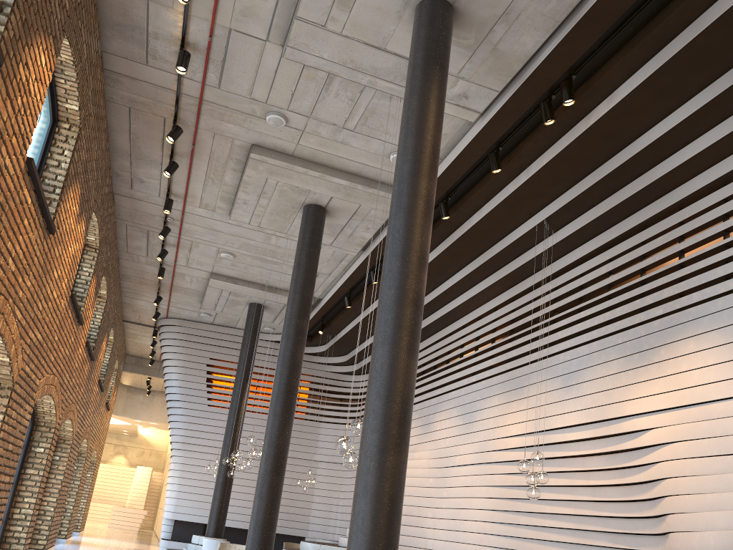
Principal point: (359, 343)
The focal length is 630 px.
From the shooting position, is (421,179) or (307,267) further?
(307,267)

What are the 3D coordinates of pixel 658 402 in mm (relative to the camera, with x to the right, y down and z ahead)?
(3238, 635, 6817)

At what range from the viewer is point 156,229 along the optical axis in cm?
1188

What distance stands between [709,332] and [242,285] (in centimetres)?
970

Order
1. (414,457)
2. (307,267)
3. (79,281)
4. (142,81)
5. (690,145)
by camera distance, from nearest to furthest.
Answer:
(690,145) < (142,81) < (307,267) < (79,281) < (414,457)

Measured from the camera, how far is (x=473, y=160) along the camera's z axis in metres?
8.12

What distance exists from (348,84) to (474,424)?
5.88 metres

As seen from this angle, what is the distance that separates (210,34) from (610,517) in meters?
7.48

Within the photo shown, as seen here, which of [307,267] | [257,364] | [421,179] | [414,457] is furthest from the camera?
[257,364]

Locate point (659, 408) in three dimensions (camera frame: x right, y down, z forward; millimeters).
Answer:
(3232, 701, 6788)

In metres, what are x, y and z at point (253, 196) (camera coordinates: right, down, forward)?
(-1.66, -2.30, 9.90)

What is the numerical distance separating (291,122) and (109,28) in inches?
91.1

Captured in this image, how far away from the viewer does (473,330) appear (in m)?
11.7

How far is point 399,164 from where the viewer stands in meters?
5.42

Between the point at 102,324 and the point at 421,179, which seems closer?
the point at 421,179

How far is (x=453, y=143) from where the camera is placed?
815cm

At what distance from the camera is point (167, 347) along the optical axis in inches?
682

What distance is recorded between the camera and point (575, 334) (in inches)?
339

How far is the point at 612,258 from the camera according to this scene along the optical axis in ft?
27.1

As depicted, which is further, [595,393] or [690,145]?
[595,393]

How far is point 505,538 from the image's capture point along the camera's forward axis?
940cm

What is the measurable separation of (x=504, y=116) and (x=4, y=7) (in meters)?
5.03

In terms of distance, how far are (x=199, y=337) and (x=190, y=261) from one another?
4.47 metres
